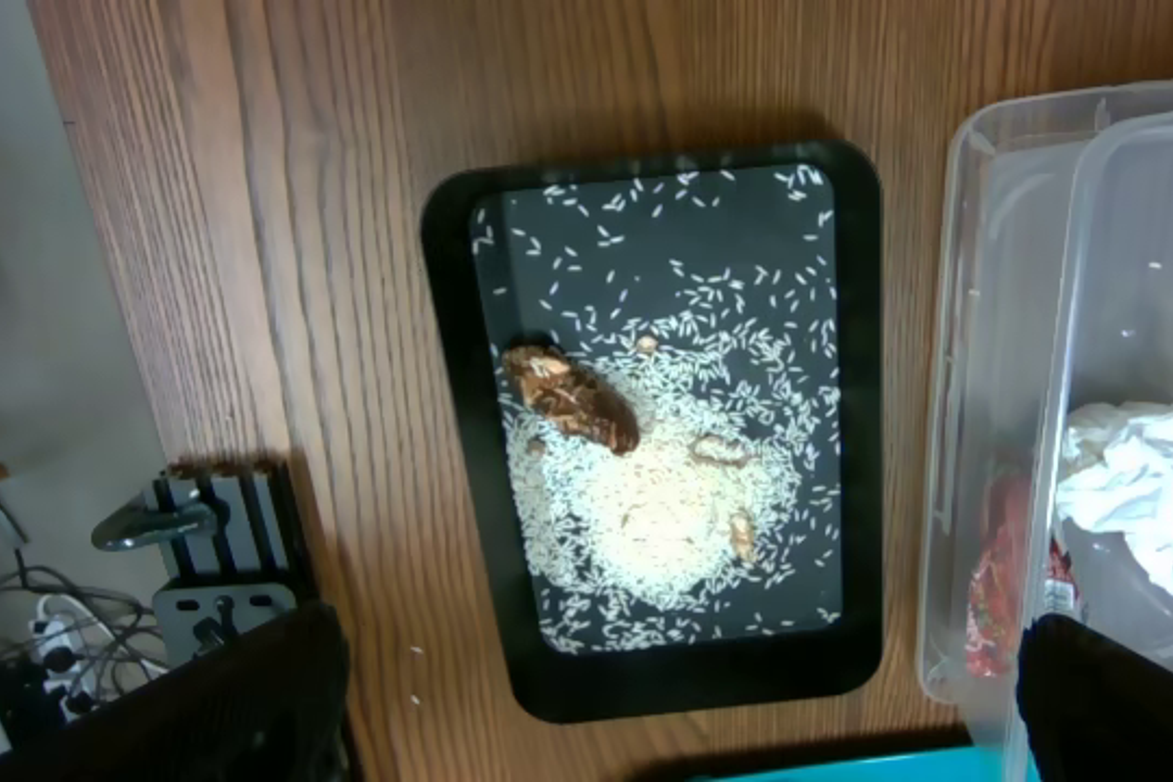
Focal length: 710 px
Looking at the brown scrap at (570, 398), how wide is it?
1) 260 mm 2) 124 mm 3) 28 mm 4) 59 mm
3)
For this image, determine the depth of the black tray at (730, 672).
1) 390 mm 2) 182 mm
1)
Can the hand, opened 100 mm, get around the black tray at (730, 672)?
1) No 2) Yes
1)
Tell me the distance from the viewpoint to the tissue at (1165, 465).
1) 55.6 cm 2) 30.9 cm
2)
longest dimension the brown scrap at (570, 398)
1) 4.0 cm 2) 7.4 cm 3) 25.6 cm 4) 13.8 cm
2)
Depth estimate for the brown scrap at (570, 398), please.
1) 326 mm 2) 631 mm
1)
